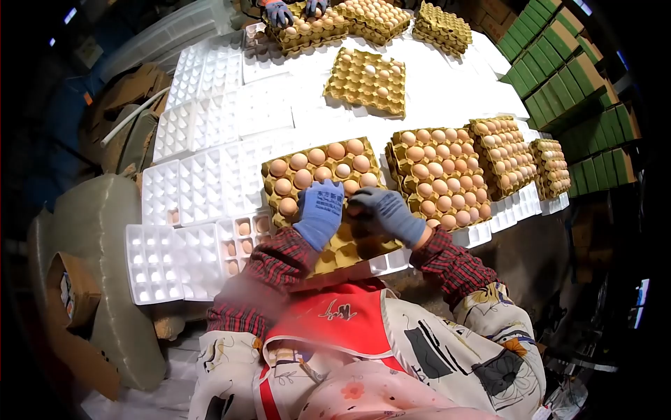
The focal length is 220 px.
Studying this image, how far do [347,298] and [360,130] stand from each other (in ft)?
1.719

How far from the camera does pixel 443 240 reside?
348 mm

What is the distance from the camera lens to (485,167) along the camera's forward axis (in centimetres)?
58.4

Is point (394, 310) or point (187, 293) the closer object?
point (394, 310)

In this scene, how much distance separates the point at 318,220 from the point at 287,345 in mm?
212

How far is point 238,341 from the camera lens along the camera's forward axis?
0.789 feet

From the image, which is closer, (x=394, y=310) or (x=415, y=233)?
(x=394, y=310)

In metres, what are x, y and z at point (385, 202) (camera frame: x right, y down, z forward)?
(0.103, -0.015, 0.393)

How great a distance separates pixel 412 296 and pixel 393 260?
979 millimetres

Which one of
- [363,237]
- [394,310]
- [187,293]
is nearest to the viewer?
[394,310]

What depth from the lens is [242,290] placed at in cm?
30.8

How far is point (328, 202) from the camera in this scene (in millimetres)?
383

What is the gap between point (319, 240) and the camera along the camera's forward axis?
364 millimetres

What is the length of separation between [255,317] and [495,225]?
2.707 feet

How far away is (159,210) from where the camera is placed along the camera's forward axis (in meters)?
0.590

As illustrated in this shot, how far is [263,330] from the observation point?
287 mm

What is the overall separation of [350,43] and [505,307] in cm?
102.6

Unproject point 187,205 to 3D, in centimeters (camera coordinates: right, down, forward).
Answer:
(-47.6, -1.6, 59.8)

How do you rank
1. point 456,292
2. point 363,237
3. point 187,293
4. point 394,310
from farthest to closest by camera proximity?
1. point 187,293
2. point 363,237
3. point 456,292
4. point 394,310

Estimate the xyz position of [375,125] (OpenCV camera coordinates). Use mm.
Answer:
(149, -284, 669)

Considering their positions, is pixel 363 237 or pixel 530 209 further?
pixel 530 209

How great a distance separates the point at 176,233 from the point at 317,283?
48.9cm

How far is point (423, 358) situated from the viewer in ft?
0.605
